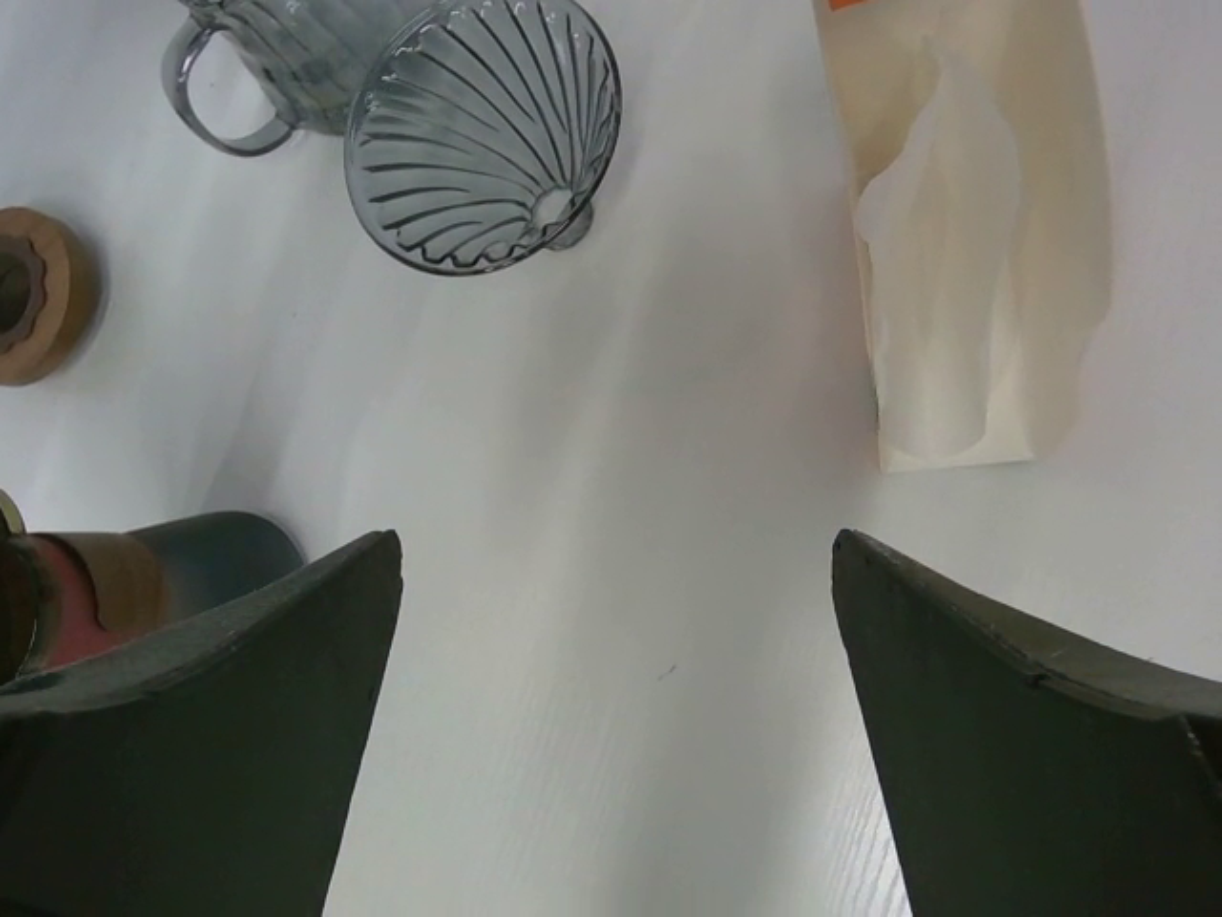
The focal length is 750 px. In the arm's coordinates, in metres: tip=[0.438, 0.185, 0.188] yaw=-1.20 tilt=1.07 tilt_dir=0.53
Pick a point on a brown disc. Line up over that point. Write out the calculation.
Brown disc: at (35, 295)
Spot straight below the gripper: (737, 563)
Error right in the image ≈ -0.369 m
Error up in the image ≈ 0.148 m
Image right, in the arm's axes = (cos(yaw), sin(yaw)) = (cos(-1.20), sin(-1.20)) = (0.362, -0.932)
Image up, in the arm's axes = (-sin(yaw), cos(yaw)) = (0.932, 0.362)
Move = error right × image right + error up × image up = -0.369 × (0.362, -0.932) + 0.148 × (0.932, 0.362) = (0.004, 0.397) m
New position = tip + move = (0.438, 0.185) + (0.004, 0.397) = (0.442, 0.582) m
Distance to move = √(0.004² + 0.397²) = 0.397 m
Lined up before the move (within 0.02 m)? 0.397 ≥ 0.02, so no
